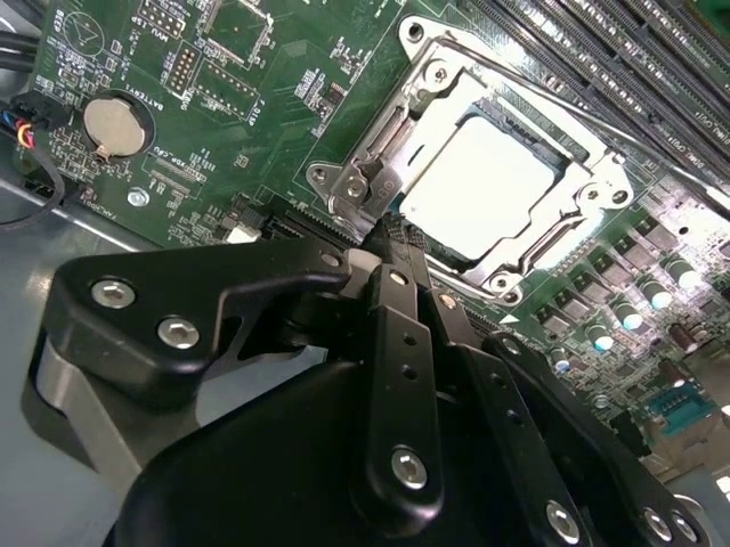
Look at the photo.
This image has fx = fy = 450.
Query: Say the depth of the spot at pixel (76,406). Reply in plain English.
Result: Along the camera's viewing axis, the spot at pixel (76,406) is 69 millimeters out.
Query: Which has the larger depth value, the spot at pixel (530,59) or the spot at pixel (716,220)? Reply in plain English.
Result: For the spot at pixel (530,59) versus the spot at pixel (716,220), the deeper object is the spot at pixel (716,220).
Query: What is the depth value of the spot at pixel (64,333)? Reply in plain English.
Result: Seen from the camera, the spot at pixel (64,333) lies at a depth of 66 millimeters.
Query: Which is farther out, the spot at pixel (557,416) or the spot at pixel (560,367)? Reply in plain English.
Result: Of the spot at pixel (557,416) and the spot at pixel (560,367), the one farther from the camera is the spot at pixel (560,367).
